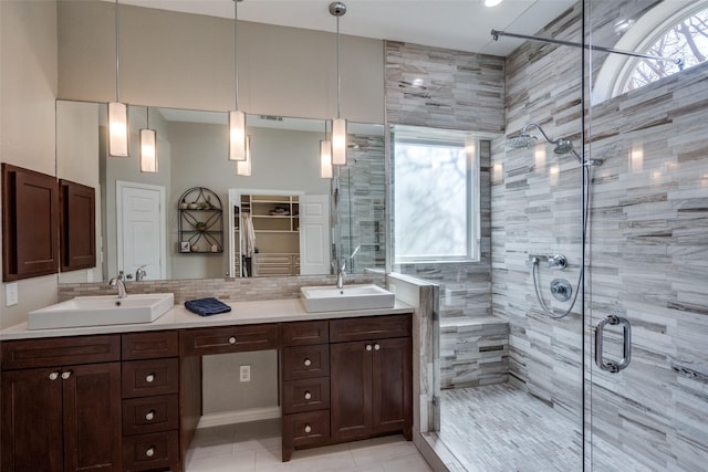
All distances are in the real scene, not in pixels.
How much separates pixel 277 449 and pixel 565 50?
333 centimetres

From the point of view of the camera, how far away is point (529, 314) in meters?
2.56

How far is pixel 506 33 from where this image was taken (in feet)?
8.16

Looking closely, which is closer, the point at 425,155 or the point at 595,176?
the point at 595,176

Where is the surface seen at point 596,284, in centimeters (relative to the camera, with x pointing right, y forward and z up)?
(157, 213, -31)

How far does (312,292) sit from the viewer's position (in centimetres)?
240

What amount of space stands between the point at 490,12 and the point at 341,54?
1.16 metres

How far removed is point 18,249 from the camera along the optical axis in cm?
182

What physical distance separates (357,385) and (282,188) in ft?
4.96

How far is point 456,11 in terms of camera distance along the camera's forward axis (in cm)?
243

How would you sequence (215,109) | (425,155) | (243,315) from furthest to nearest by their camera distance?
(425,155)
(215,109)
(243,315)

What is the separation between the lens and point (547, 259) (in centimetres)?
236

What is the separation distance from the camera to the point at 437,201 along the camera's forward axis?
2.92 meters

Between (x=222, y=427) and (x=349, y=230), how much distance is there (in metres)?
1.73

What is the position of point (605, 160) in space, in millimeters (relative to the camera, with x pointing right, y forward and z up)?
(1555, 2043, 465)

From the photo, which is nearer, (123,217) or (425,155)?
(123,217)

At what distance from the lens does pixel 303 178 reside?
260 cm

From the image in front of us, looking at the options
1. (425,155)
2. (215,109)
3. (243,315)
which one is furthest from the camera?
(425,155)

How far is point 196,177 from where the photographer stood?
2424mm

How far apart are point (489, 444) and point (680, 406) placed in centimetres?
100

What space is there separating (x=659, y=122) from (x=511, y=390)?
2.06 m

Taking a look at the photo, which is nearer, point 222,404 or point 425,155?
point 222,404

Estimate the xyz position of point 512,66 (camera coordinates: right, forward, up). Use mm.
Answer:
(1379, 2873, 1471)
